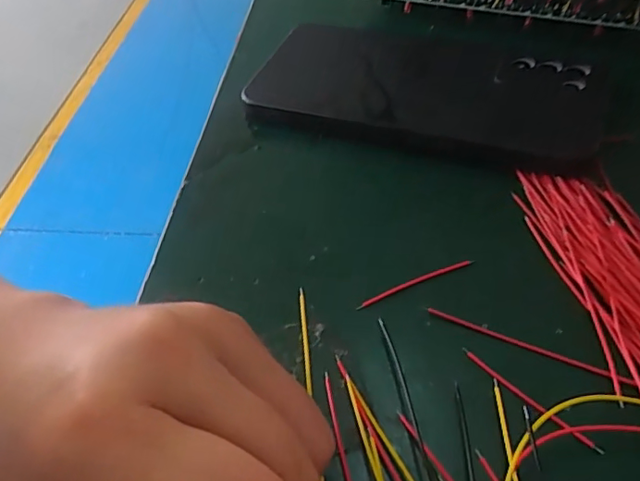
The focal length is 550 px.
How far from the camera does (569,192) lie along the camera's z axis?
0.22m

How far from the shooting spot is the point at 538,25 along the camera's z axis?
11.59 inches

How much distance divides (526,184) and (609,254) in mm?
45

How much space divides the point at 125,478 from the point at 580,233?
0.18 metres

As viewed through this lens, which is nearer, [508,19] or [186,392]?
[186,392]

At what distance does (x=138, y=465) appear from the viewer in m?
0.10

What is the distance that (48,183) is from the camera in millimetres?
1645

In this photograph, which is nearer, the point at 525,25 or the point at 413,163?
the point at 413,163

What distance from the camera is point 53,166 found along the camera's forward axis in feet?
5.49

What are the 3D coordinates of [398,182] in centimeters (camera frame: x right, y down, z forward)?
(3.7, -2.7, 25.7)

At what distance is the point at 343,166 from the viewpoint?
0.26 metres

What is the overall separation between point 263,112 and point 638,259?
174 mm

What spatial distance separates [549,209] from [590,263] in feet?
0.10

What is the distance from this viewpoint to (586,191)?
21.8 centimetres

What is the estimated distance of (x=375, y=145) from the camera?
255 mm

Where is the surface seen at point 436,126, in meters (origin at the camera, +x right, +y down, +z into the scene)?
(0.052, -0.051, 0.243)

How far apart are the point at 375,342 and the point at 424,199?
88 millimetres

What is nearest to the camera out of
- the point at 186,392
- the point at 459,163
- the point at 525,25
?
the point at 186,392

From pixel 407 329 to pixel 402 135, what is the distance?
0.10 metres

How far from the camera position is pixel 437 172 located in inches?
9.56

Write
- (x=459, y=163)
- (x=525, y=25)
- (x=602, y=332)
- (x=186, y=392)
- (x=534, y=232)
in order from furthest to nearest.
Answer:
1. (x=525, y=25)
2. (x=459, y=163)
3. (x=534, y=232)
4. (x=602, y=332)
5. (x=186, y=392)

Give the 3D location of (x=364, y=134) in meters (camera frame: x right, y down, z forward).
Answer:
(0.021, -0.049, 0.253)

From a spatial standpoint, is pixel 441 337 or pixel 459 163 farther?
pixel 459 163
